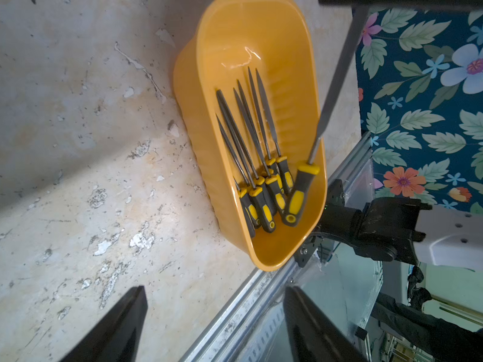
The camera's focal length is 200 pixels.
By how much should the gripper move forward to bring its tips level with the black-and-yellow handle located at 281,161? 21.0 centimetres
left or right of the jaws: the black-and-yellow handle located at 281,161 right
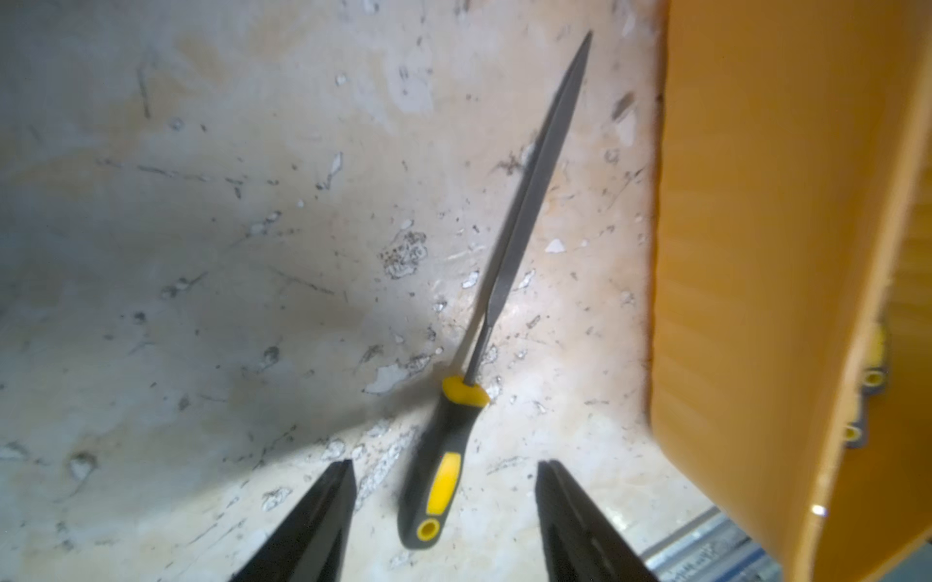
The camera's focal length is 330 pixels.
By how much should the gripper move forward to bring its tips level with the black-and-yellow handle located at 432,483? 1.0 centimetres
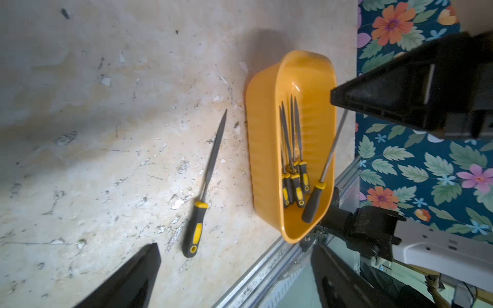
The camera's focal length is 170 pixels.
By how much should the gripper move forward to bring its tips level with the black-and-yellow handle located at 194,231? 8.1 centimetres
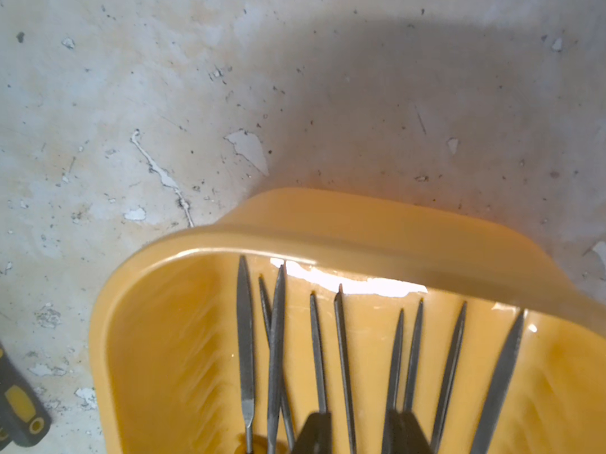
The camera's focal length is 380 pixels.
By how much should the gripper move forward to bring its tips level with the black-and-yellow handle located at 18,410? 8.5 centimetres
